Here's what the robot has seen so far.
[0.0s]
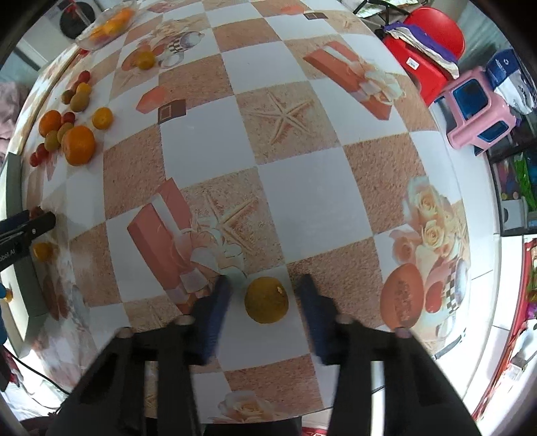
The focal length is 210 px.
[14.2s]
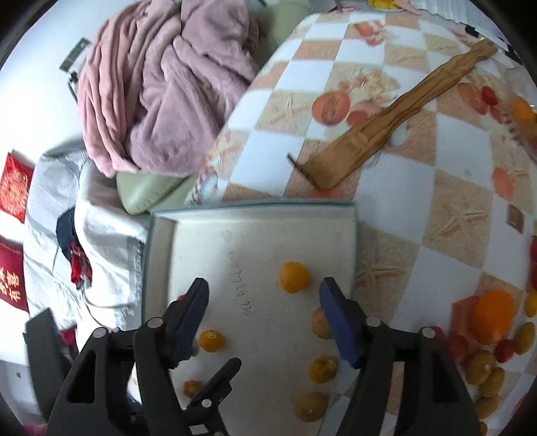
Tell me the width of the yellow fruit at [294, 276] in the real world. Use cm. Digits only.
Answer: 2.3
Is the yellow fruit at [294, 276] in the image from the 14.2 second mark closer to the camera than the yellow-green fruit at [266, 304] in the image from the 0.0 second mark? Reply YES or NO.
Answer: NO.
